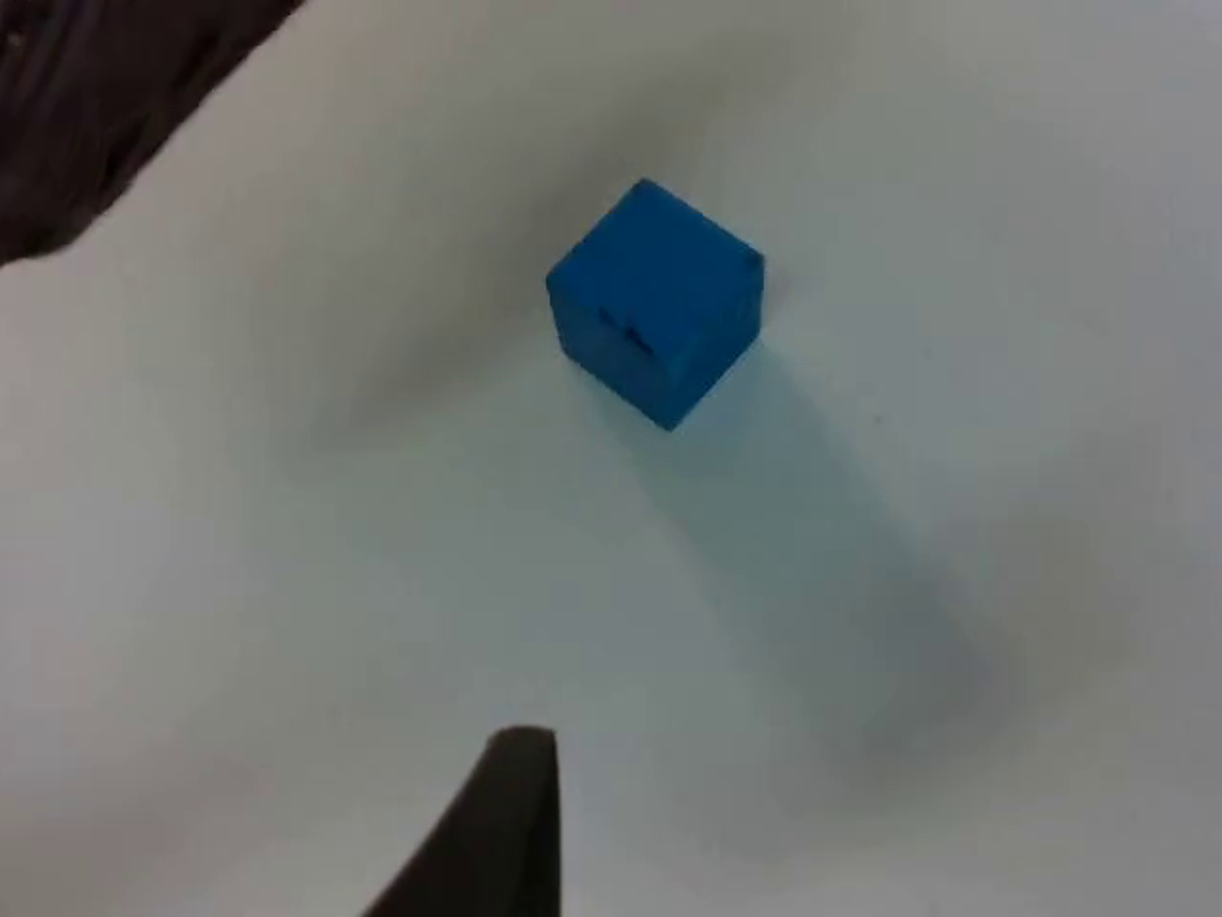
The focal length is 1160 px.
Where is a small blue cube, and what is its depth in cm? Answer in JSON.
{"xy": [659, 291], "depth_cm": 35.2}
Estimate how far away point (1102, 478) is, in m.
0.38
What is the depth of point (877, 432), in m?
0.39
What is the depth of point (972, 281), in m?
0.41
